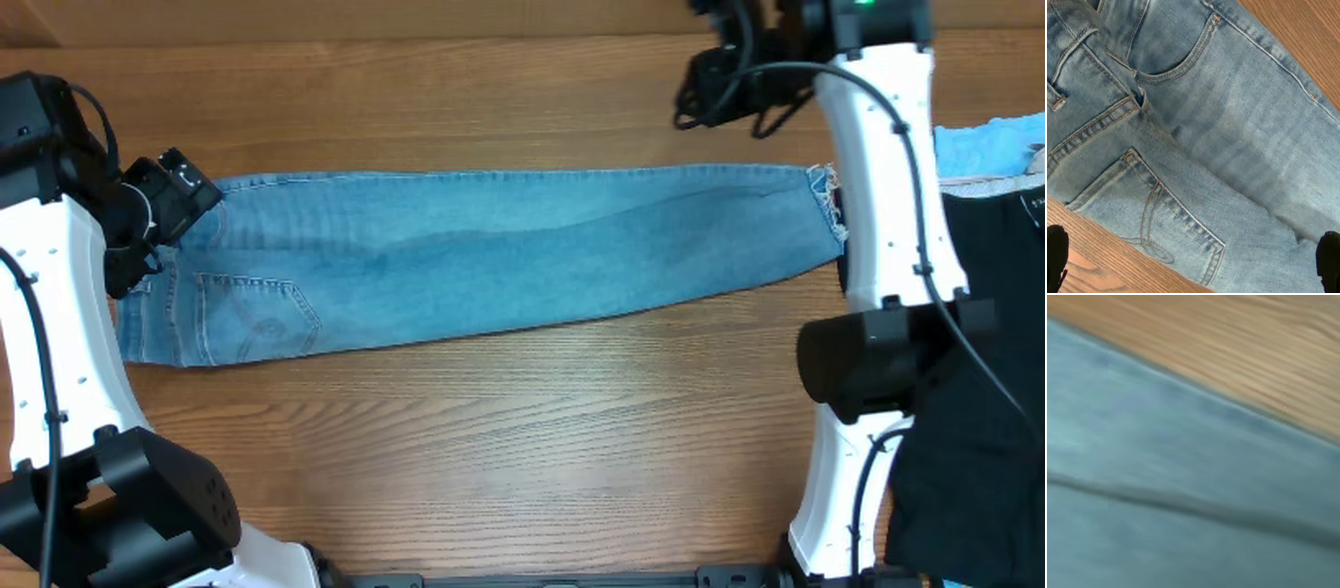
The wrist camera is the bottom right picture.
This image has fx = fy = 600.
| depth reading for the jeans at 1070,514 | 33.4 centimetres |
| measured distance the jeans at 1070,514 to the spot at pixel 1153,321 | 11.7 centimetres |
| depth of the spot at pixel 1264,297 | 32.7 centimetres |
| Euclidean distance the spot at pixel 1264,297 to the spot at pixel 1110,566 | 16.8 centimetres |
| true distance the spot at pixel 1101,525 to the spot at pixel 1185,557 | 4.9 centimetres |
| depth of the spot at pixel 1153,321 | 33.2 centimetres |
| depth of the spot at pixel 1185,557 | 32.8 centimetres |
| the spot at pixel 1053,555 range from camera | 33.4 centimetres |
